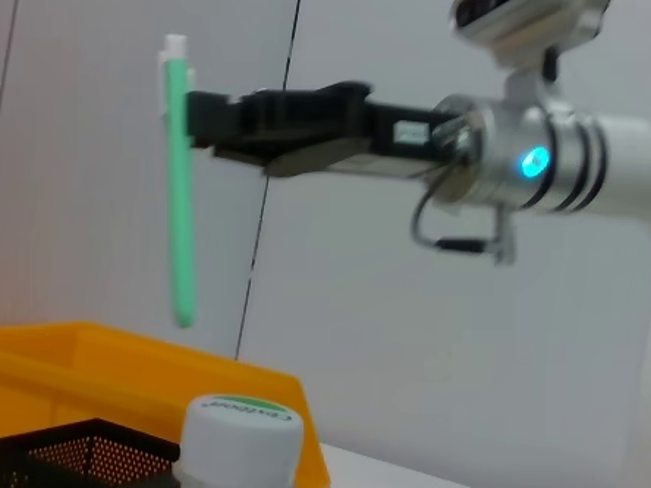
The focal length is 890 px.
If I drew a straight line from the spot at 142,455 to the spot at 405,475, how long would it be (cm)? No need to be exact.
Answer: Just about 43 cm.
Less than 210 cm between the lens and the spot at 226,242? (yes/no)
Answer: yes
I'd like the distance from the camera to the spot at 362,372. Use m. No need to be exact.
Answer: I'd say 0.91 m.
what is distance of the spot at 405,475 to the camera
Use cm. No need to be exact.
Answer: Its depth is about 83 cm.
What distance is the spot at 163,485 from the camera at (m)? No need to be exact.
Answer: The spot at 163,485 sits about 0.39 m away.
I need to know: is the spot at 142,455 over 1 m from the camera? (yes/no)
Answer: no
